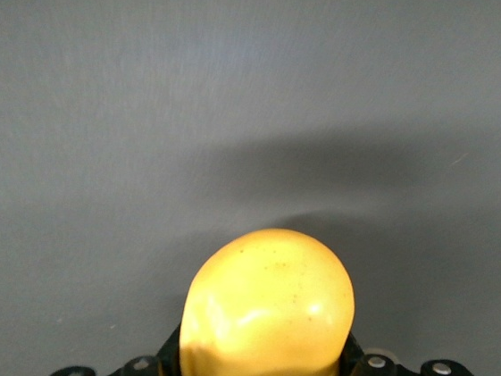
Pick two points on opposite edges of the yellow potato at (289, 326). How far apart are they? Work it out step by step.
Actual size ~ 6.0 cm
Edge pixels: (181, 326), (350, 326)
Size in pixels = 350 - 181 = 169 px
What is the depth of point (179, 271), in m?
0.177
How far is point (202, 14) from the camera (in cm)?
14.8
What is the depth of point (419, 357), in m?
0.195
